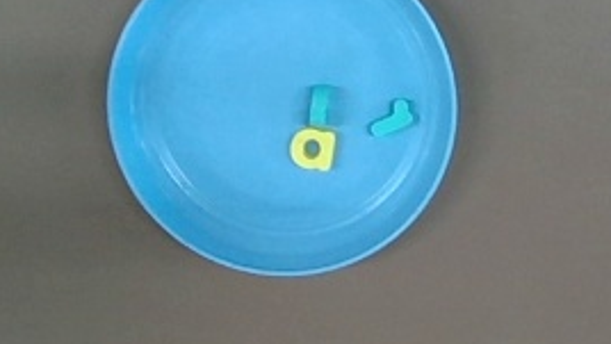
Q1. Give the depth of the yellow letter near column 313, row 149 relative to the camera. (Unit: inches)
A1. 20.5 inches

